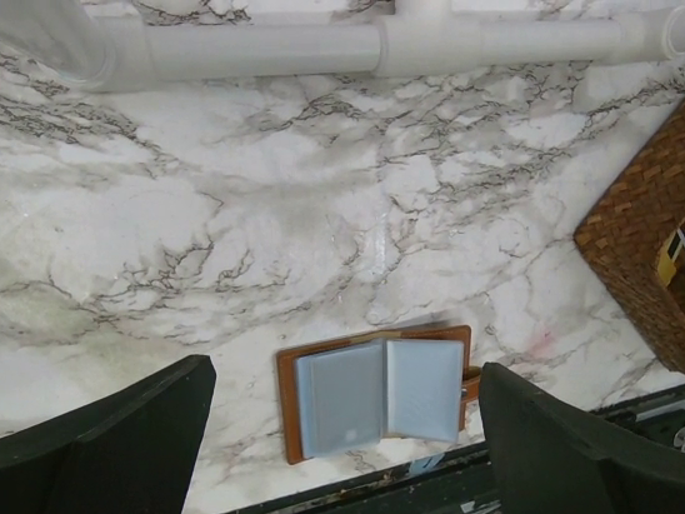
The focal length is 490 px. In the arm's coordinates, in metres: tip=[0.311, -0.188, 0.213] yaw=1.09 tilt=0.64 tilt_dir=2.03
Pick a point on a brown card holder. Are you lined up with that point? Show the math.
Brown card holder: at (454, 334)
Going straight down, the gripper lands at: (231, 233)
Error right in the image ≈ 0.160 m
Error up in the image ≈ -0.090 m
Image right, in the arm's axes = (cos(yaw), sin(yaw)) = (cos(1.09), sin(1.09)) = (0.462, 0.887)
Image up, in the arm's axes = (-sin(yaw), cos(yaw)) = (-0.887, 0.462)
Move = error right × image right + error up × image up = 0.160 × (0.462, 0.887) + (-0.090) × (-0.887, 0.462) = (0.154, 0.100) m
Goal = tip + move = (0.311, -0.188) + (0.154, 0.100) = (0.465, -0.088) m
Distance to move = √(0.154² + 0.100²) = 0.184 m
Lined up (within 0.02 m)? 0.184 ≥ 0.02, so no
